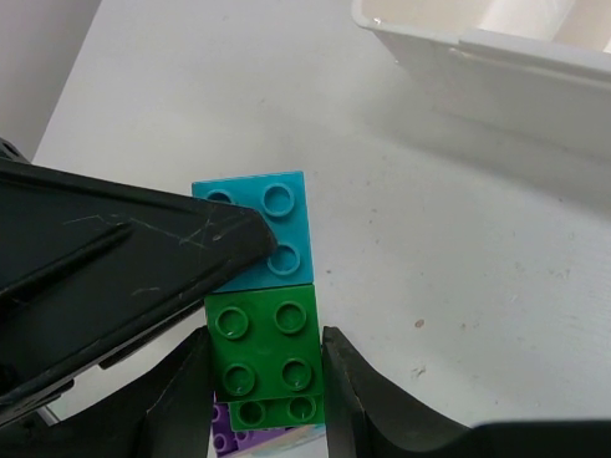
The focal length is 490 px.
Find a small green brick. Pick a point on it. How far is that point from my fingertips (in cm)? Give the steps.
Where the fingertips would meet: pixel (270, 338), depth ≈ 14.9 cm
Small green brick: pixel (264, 330), depth ≈ 13.4 cm
Forward = object depth − fingertip depth = 13.4 − 14.9 = -1.5 cm
Right of the fingertips ≈ -0.1 cm
Down from the fingertips ≈ -0.4 cm
Distance = √(forward² + right² + down²) = √((-1.5)² + (-0.1)² + (-0.4)²) = 1.6 cm
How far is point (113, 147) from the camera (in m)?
0.498
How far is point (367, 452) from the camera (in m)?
0.066
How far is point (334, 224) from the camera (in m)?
0.328
